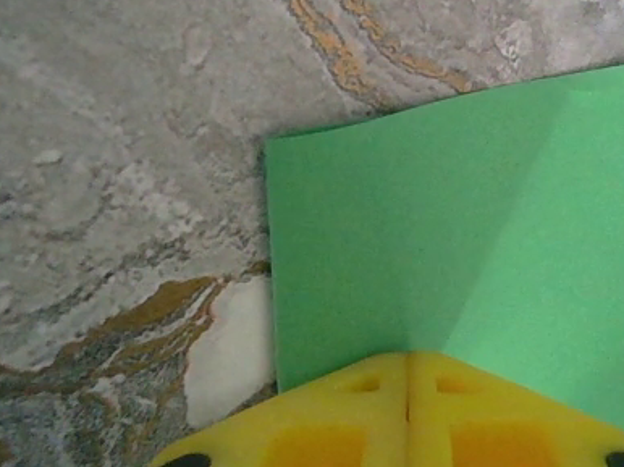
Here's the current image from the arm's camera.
Input: Estimate the left/right move needed to align the gripper with the sheet @ x=516, y=231. (Unit: meters)
Output: 0.018 right
Input: wrist cam: the sheet @ x=516, y=231 above or below the jaws' center line, how far
(Unit: meters)
Output: 0.017 up
Input: Tell me how much farther the gripper must advance to line up with the sheet @ x=516, y=231. (Unit: meters) Leave out the unit.
Output: 0.017
